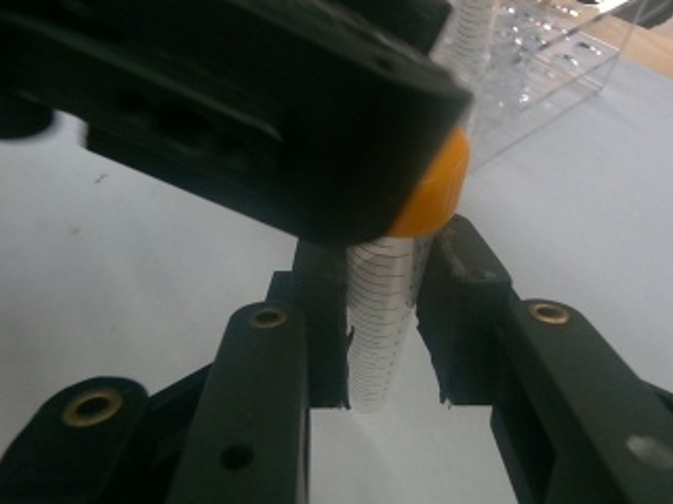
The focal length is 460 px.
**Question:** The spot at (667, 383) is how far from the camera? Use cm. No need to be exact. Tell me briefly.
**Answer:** The estimated depth of the spot at (667, 383) from the camera is 19 centimeters.

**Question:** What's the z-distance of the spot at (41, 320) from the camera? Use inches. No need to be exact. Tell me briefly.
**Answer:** The spot at (41, 320) sits 8 inches from the camera.

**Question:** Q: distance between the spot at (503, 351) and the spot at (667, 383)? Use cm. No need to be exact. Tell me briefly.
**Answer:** Taking depth into account, the spot at (503, 351) and the spot at (667, 383) are 16 centimeters apart.

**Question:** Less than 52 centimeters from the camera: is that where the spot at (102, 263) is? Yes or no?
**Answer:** yes

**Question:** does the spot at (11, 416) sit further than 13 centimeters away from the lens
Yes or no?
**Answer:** yes

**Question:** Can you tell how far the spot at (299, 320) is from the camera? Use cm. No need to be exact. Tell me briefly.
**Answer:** The spot at (299, 320) lies at roughly 7 centimeters from the camera.

